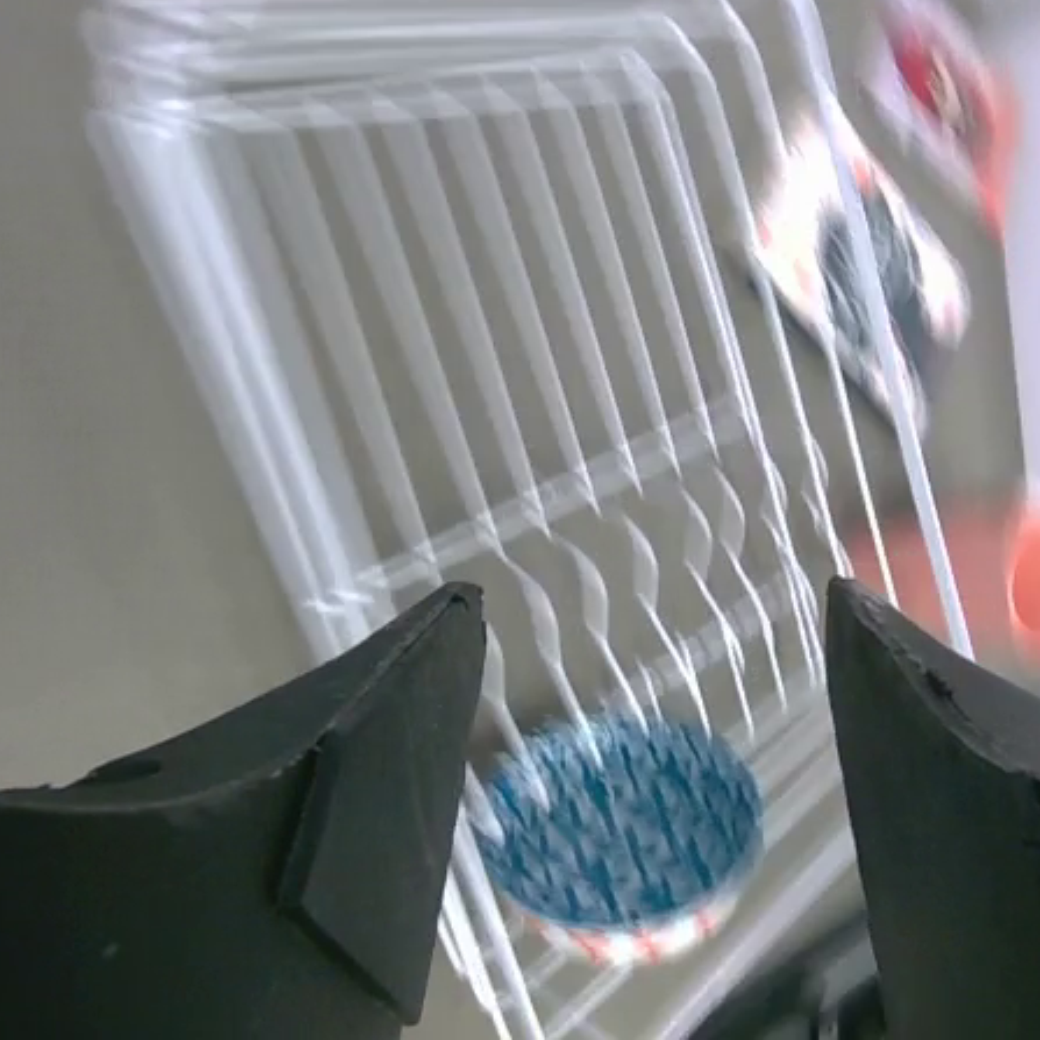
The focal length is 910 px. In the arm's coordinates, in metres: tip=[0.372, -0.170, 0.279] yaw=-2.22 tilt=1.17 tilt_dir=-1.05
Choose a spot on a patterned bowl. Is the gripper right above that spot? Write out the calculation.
Patterned bowl: at (620, 841)
Where the gripper would land: (187, 606)
Offset right in the image ≈ 0.161 m
Offset up in the image ≈ -0.098 m
Image right, in the arm's axes = (cos(yaw), sin(yaw)) = (cos(-2.22), sin(-2.22)) = (-0.605, -0.797)
Image up, in the arm's axes = (-sin(yaw), cos(yaw)) = (0.797, -0.605)
Move = offset right × image right + offset up × image up = 0.161 × (-0.605, -0.797) + (-0.098) × (0.797, -0.605) = (-0.176, -0.069) m
Goal = tip + move = (0.372, -0.170) + (-0.176, -0.069) = (0.196, -0.239) m
Distance to move = √((-0.176)² + (-0.069)²) = 0.189 m
Lined up (within 0.02 m)? 0.189 ≥ 0.02, so no
